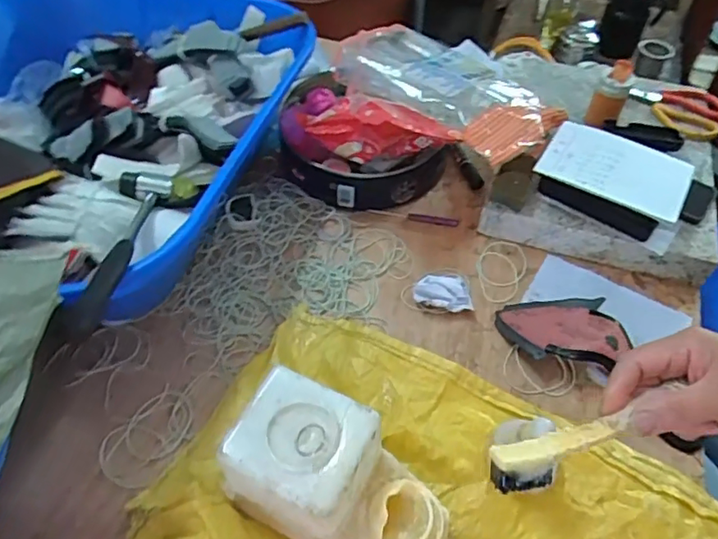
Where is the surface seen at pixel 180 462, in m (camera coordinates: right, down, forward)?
(-0.187, 0.202, 0.581)

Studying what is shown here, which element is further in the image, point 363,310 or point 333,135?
point 333,135

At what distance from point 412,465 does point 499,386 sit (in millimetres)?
135

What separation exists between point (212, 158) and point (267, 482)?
0.391 m

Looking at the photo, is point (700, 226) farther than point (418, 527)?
Yes

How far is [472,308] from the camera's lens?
0.697 metres

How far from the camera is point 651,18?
1.424 metres

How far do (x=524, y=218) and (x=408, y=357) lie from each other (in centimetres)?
26.0

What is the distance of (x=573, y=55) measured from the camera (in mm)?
1313

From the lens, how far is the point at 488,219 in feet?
2.524

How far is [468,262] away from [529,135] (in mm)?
184

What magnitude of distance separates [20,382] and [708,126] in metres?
0.930

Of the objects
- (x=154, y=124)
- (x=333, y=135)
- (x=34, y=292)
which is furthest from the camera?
(x=333, y=135)

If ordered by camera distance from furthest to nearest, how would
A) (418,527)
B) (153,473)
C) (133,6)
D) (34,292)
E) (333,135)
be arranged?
(133,6), (333,135), (153,473), (418,527), (34,292)

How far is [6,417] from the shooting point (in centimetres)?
36.4

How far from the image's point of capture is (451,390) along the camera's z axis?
0.608 m

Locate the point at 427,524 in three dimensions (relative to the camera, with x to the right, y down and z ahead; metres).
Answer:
(0.062, 0.231, 0.505)

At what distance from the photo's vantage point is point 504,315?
2.272ft

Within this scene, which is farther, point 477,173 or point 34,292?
point 477,173

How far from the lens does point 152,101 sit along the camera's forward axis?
31.49 inches

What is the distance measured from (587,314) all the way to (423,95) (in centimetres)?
35.6

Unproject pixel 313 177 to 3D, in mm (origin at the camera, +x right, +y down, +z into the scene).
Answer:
(-65, -131, 794)

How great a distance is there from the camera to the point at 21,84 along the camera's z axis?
908 mm
